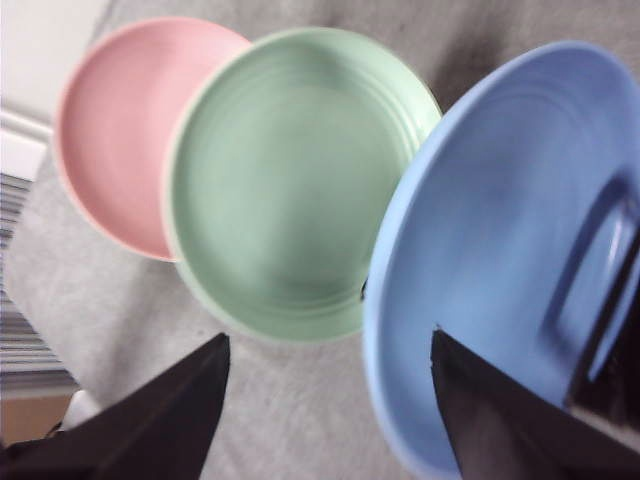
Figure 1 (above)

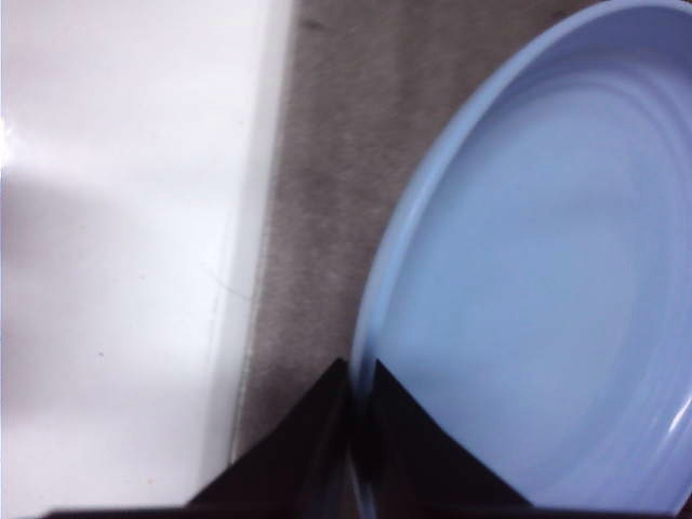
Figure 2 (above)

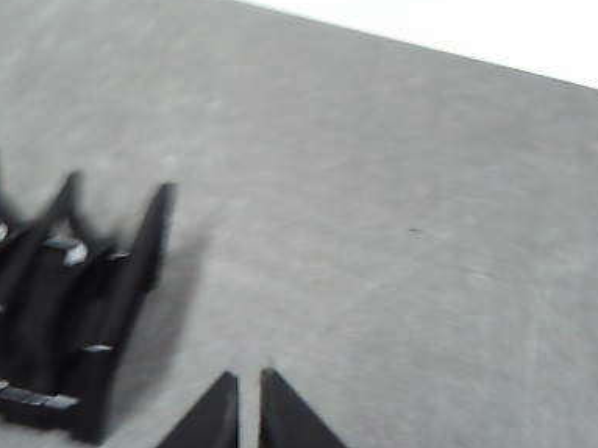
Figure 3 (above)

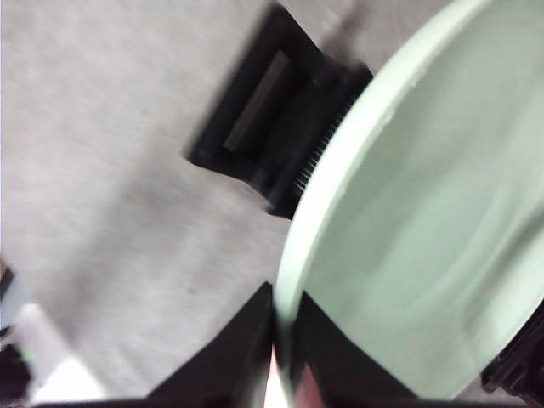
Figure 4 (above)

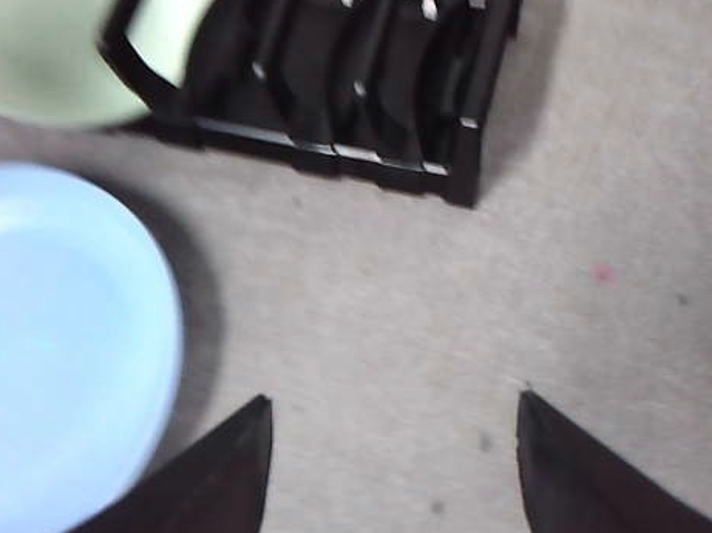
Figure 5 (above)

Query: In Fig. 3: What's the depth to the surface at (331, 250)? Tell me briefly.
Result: About 48.9 centimeters.
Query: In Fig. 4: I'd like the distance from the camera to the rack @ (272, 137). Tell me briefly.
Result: 28.6 centimeters, roughly.
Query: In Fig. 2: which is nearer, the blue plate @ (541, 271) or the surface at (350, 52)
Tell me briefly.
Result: The blue plate @ (541, 271) is nearer the lens.
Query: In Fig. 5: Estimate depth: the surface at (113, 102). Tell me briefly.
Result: Roughly 35.5 centimeters.
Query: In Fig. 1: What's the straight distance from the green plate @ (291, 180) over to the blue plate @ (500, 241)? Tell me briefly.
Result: It comes to 13.9 centimeters.
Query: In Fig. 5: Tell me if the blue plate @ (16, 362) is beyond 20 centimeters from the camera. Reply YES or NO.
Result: YES
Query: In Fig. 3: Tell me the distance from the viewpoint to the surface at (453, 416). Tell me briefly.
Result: Maybe 41.3 centimeters.
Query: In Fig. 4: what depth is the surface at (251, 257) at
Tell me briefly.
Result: It's about 32.3 centimeters away.
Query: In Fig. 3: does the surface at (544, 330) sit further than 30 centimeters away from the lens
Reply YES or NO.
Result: YES
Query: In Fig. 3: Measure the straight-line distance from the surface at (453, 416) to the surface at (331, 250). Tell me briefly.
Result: roughly 13.6 centimeters
